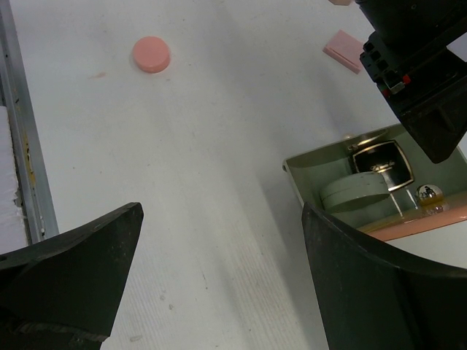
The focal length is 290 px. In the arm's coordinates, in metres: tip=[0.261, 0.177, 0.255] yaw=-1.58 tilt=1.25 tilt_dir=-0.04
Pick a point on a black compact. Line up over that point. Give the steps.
Black compact: at (384, 158)
Where the gripper would land: (211, 256)
Error right in the image ≈ 0.218 m
Error up in the image ≈ 0.118 m
Image right, in the arm's axes = (cos(yaw), sin(yaw)) = (cos(-1.58), sin(-1.58)) = (-0.009, -1.000)
Image up, in the arm's axes = (-sin(yaw), cos(yaw)) = (1.000, -0.009)
Move = error right × image right + error up × image up = 0.218 × (-0.009, -1.000) + 0.118 × (1.000, -0.009) = (0.116, -0.219) m
Goal = tip + move = (0.261, 0.177) + (0.116, -0.219) = (0.377, -0.042) m
Distance to move = √(0.116² + (-0.219)²) = 0.248 m
Lined up already (within 0.02 m)? 0.248 ≥ 0.02, so no
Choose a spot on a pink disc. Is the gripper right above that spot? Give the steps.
Pink disc: at (151, 52)
Where the gripper would land: (211, 256)
Error right in the image ≈ -0.103 m
Error up in the image ≈ 0.304 m
Image right, in the arm's axes = (cos(yaw), sin(yaw)) = (cos(-1.58), sin(-1.58)) = (-0.009, -1.000)
Image up, in the arm's axes = (-sin(yaw), cos(yaw)) = (1.000, -0.009)
Move = error right × image right + error up × image up = -0.103 × (-0.009, -1.000) + 0.304 × (1.000, -0.009) = (0.305, 0.100) m
Goal = tip + move = (0.261, 0.177) + (0.305, 0.100) = (0.566, 0.277) m
Distance to move = √(0.305² + 0.100²) = 0.321 m
Lined up (within 0.02 m)? 0.321 ≥ 0.02, so no
